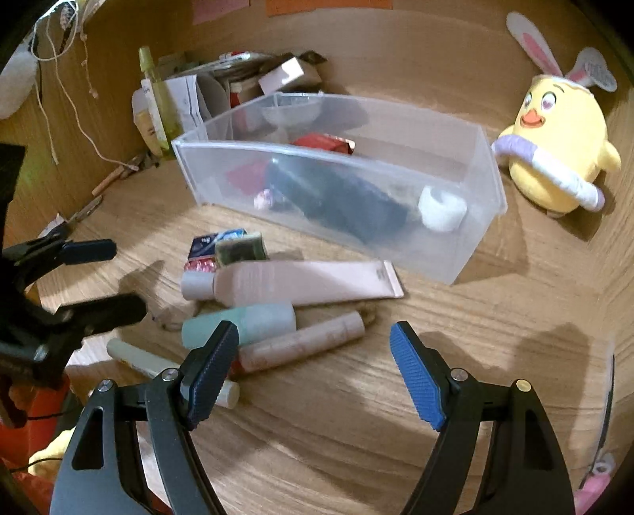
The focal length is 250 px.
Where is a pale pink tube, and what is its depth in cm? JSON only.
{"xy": [305, 341], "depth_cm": 12.5}
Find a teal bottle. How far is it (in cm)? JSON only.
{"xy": [246, 321], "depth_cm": 13.4}
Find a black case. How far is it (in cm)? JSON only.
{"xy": [337, 198], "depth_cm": 14.9}
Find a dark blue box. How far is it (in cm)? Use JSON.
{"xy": [206, 244], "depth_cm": 18.8}
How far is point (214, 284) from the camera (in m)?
0.148
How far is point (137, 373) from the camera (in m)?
0.124
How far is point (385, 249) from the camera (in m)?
0.162
